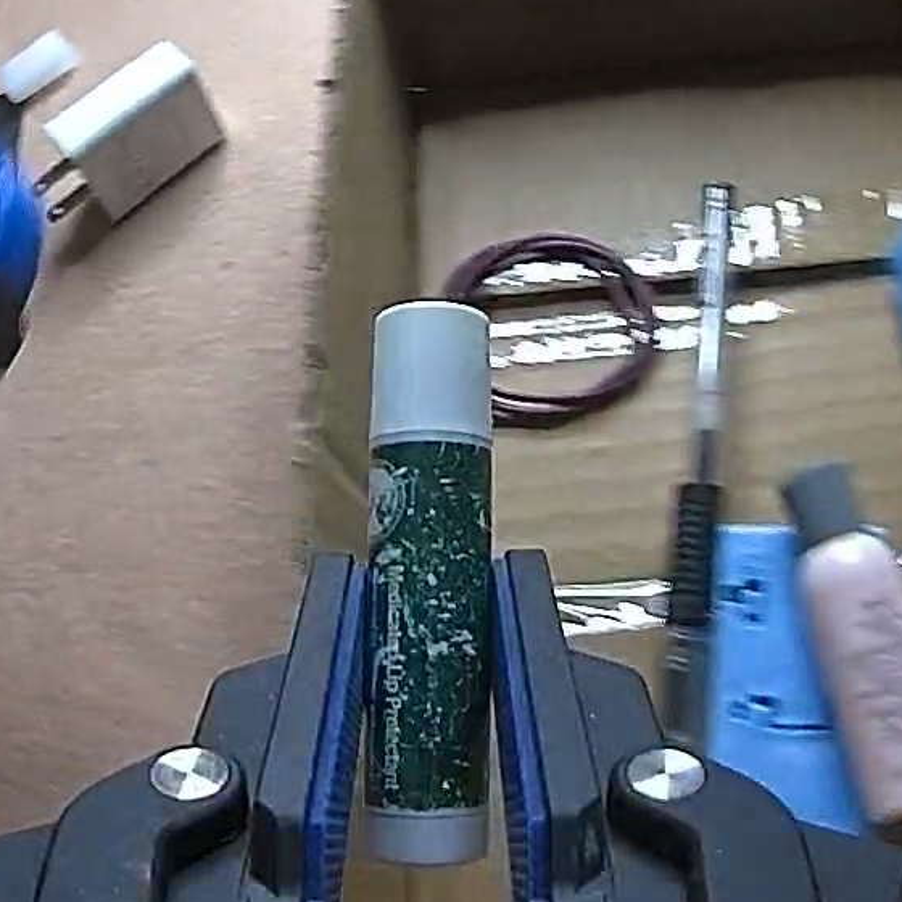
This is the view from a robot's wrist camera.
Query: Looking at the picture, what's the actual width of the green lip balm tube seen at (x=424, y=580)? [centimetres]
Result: 1.5 cm
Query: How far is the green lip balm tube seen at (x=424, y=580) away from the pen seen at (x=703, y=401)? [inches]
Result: 5.0 in
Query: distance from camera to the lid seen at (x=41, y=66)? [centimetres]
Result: 34.8 cm
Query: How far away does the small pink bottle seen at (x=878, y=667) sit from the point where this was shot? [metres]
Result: 0.163 m
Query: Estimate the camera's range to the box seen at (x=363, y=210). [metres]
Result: 0.228 m
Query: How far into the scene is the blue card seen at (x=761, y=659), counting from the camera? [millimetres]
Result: 186 mm
